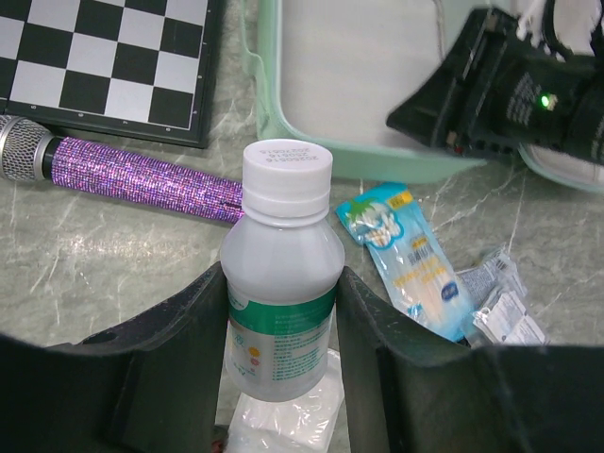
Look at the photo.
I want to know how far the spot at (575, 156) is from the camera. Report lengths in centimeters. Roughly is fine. 23 cm
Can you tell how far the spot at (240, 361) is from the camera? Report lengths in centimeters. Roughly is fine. 14 cm
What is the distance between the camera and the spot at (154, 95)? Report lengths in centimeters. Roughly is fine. 33 cm
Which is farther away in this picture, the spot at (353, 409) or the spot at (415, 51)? the spot at (415, 51)
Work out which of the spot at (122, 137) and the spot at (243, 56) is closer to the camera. the spot at (122, 137)
